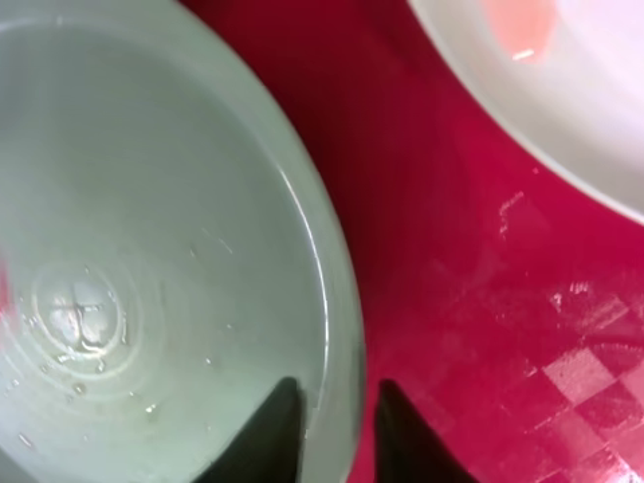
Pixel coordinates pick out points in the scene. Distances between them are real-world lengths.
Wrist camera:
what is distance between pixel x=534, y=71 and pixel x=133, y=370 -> 13.2 cm
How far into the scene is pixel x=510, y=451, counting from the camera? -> 11.1 cm
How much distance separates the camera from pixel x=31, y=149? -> 12.7 cm
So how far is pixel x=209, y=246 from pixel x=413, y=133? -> 6.0 cm
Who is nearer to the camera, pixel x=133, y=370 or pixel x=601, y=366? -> pixel x=601, y=366
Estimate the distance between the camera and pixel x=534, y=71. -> 8.8 cm
